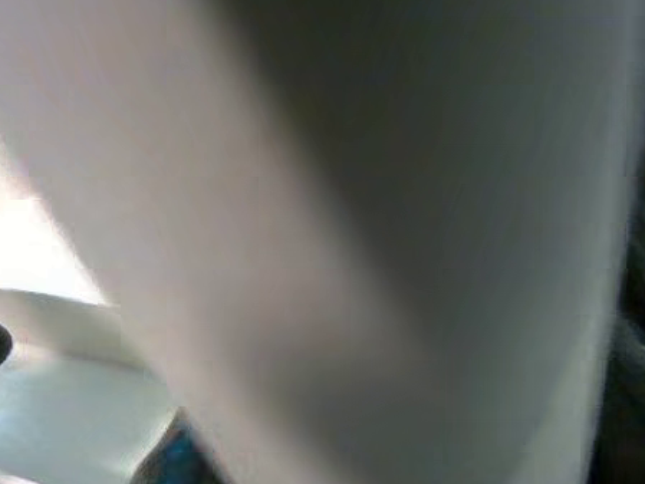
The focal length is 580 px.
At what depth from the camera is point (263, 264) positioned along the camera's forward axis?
0.206 ft

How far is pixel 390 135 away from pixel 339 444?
0.04 metres

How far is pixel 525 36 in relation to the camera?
0.07 m

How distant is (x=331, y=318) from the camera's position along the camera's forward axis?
63 millimetres

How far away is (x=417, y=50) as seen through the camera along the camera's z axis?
2.34 inches

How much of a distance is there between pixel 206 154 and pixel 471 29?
32 millimetres

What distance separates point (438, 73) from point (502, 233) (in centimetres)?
2.0

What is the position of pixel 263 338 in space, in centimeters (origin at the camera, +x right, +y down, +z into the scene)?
(-0.6, 1.1, 6.5)

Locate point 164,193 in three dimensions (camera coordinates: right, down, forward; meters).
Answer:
(-0.017, -0.005, 0.062)

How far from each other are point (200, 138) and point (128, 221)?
0.48 inches

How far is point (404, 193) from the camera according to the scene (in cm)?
6.3

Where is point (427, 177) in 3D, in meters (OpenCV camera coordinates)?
(0.011, -0.007, 0.063)

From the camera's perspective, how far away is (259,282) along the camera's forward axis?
0.207ft

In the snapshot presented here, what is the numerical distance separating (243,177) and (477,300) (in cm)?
3.0

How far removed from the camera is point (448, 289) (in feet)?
0.22

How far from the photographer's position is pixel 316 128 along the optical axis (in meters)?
0.06

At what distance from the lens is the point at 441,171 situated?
0.06 meters
